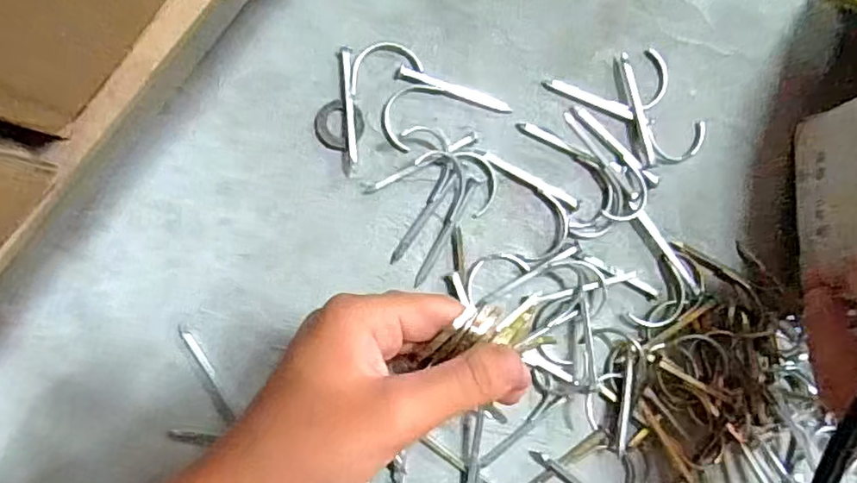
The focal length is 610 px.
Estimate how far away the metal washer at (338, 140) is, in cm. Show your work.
Edges: (339, 99), (339, 151)
True size: about 2.8 cm
Apparent size = 151 - 99 = 52 px
Distance = focal length * true size / apparent size = 610 * 2.8 / 52 = 32.8 cm
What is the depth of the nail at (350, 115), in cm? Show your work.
Edges: (344, 46), (350, 175)
True size: about 7.0 cm
Apparent size = sqrt((350 - 344)^2 + (175 - 46)^2) = 129 px
Distance = focal length * true size / apparent size = 610 * 7.0 / 129 = 33.1 cm
